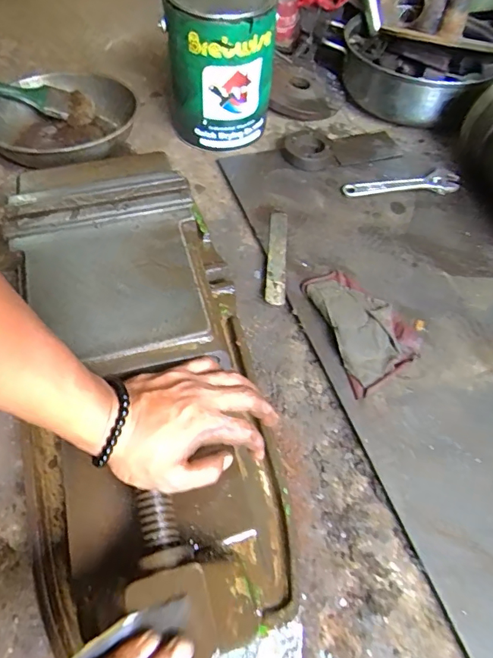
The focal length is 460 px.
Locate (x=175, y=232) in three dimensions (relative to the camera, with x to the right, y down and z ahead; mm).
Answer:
(-77, -104, 491)

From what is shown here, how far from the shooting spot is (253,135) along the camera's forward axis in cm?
78.5

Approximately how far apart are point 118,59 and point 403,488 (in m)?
0.984

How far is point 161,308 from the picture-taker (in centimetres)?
43.7

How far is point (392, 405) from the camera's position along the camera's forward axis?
522 mm

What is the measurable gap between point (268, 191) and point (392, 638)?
0.588 metres

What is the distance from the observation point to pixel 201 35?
0.628 meters

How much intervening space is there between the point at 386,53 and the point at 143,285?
25.81 inches

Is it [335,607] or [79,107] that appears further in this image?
[79,107]

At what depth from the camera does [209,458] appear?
0.358 meters

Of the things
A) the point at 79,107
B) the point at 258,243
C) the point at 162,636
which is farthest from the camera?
the point at 79,107

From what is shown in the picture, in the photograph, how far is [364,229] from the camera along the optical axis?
683 mm

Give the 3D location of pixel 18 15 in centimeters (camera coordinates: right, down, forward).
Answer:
(-54.0, -74.2, 107.6)

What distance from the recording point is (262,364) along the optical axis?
56.0cm

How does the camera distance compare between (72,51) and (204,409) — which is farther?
(72,51)

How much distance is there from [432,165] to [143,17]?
755mm

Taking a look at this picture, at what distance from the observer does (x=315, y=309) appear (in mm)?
583

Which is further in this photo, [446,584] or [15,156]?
[15,156]

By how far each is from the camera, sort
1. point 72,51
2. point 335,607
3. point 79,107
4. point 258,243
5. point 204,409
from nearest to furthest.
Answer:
point 204,409 → point 335,607 → point 258,243 → point 79,107 → point 72,51

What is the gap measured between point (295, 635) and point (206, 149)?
2.321 ft

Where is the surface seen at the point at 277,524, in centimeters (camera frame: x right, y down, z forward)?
(3.0, 18.8, 43.8)

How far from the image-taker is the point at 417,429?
0.513 metres

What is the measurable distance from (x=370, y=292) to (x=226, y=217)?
0.812 feet
